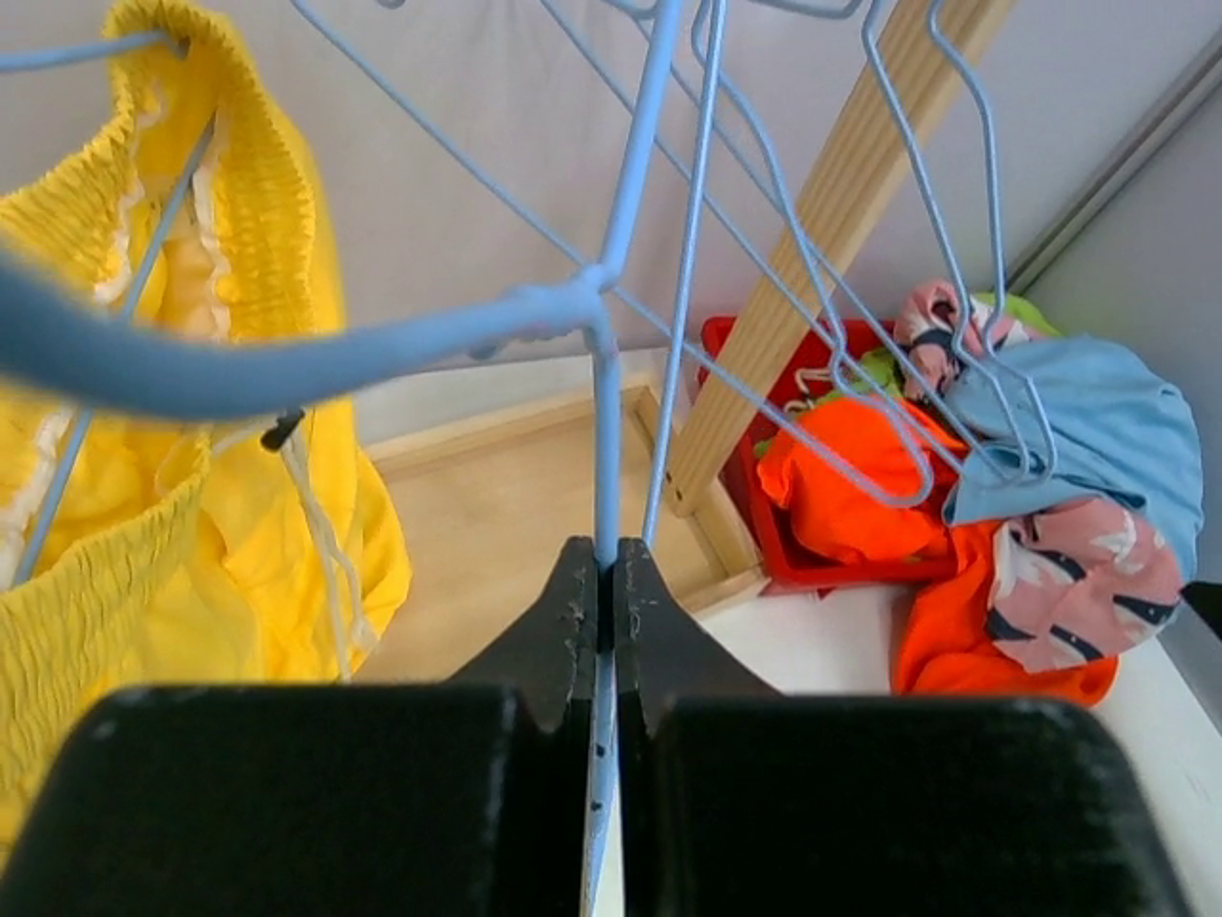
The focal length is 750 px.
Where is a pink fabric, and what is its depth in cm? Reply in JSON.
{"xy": [1089, 581], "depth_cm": 64.4}
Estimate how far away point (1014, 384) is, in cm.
73.4
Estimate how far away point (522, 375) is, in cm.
76.2
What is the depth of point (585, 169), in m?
0.59
